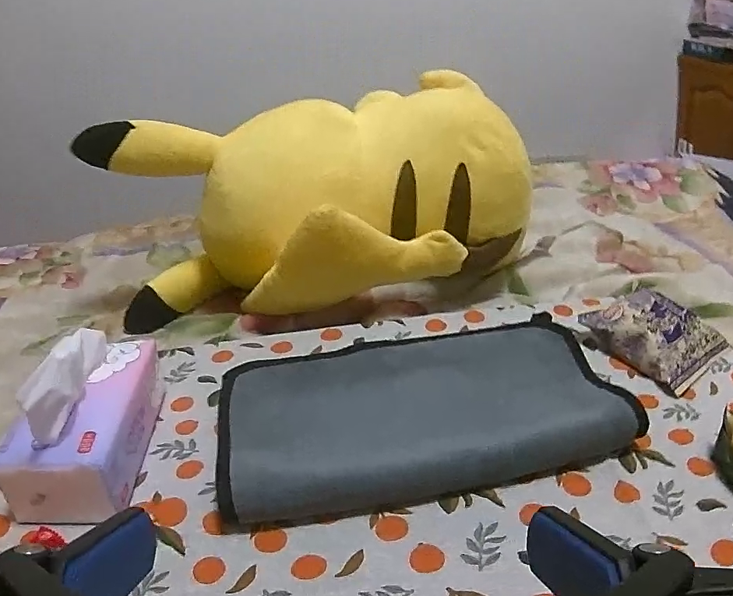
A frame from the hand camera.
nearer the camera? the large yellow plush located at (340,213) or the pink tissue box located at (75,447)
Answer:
pink tissue box
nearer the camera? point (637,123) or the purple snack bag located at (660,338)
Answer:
purple snack bag located at (660,338)
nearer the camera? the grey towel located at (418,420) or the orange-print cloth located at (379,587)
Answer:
orange-print cloth
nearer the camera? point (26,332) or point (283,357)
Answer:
point (283,357)
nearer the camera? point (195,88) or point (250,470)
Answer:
point (250,470)
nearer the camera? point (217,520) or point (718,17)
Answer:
point (217,520)
